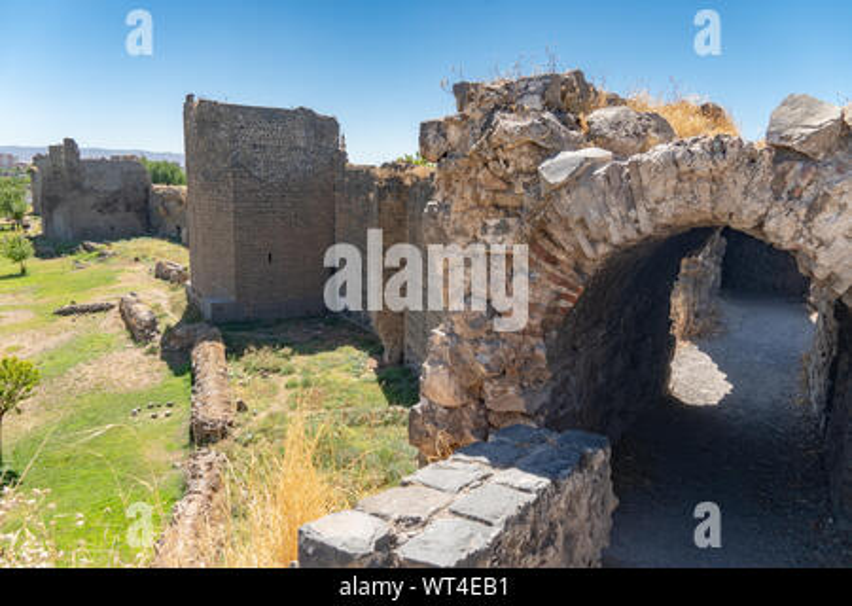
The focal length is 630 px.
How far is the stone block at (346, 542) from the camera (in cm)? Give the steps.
Edges: (297, 538), (394, 538)
Physical size ≈ 39.9 cm
Size in pixels = 394 - 297 = 97 px
Depth = focal length · physical size / size in pixels = 630 · 39.9 / 97 = 259.1 cm
